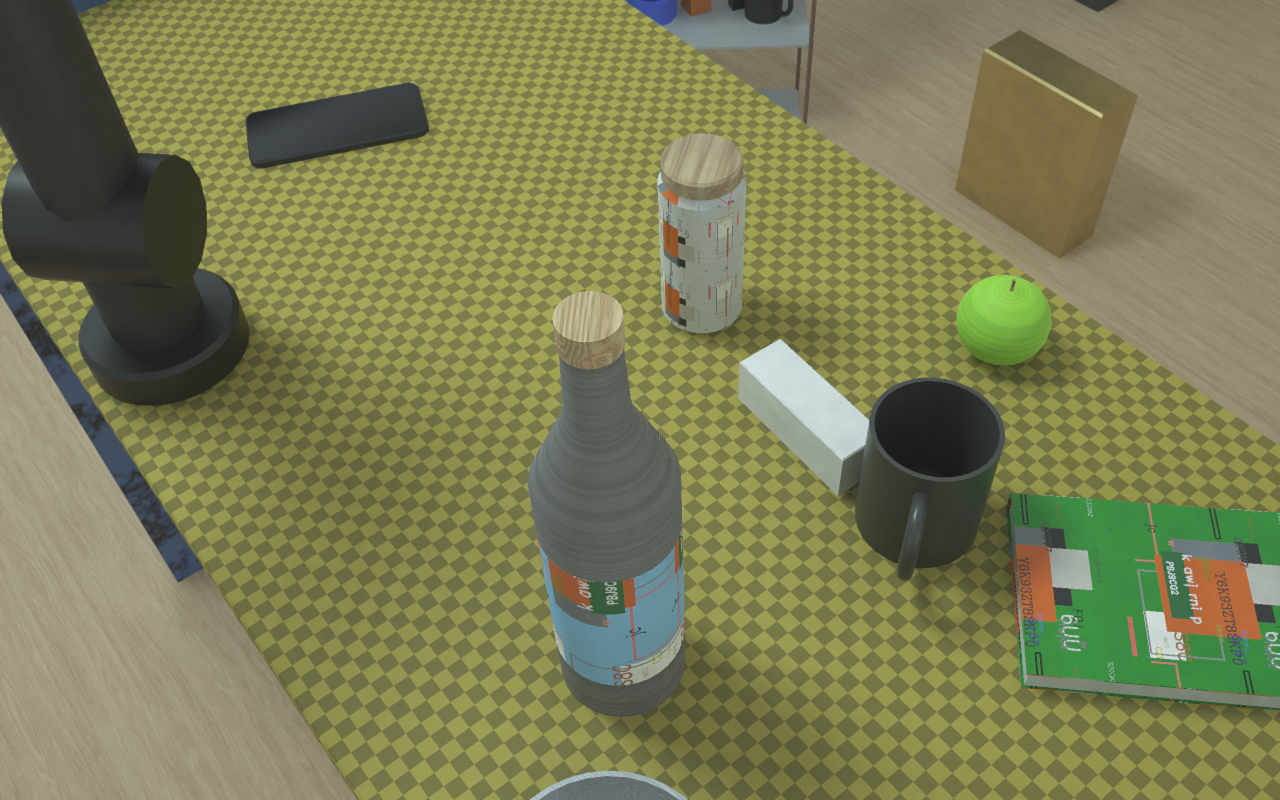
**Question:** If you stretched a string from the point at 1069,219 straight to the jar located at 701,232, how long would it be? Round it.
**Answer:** 1.48 m

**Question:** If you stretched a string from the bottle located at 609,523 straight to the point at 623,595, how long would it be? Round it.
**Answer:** 0.06 m

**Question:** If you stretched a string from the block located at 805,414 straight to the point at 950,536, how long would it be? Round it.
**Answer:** 0.12 m

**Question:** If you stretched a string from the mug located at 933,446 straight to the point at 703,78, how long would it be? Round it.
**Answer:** 0.47 m

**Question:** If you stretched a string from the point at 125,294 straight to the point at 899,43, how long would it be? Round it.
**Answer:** 2.12 m

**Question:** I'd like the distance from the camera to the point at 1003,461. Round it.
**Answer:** 0.84 m

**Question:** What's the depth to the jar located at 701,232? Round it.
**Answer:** 0.84 m

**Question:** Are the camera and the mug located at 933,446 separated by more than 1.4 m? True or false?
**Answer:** false

